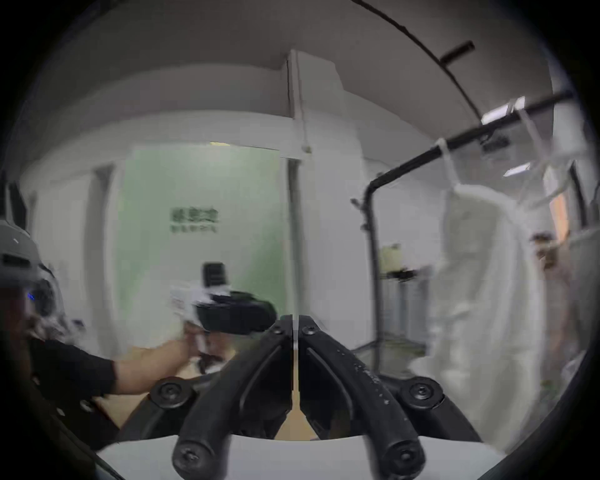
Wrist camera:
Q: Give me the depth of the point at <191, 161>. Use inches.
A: It's about 39.2 inches away.
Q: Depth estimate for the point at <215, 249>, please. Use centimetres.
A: It's roughly 101.0 centimetres from the lens.
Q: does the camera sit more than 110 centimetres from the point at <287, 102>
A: yes
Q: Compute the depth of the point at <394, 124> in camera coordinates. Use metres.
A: It's roughly 3.822 metres from the lens.
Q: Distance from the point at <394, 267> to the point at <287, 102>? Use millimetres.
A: About 3028 millimetres, straight-line.
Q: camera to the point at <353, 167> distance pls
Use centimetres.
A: 215.3 centimetres from the camera.
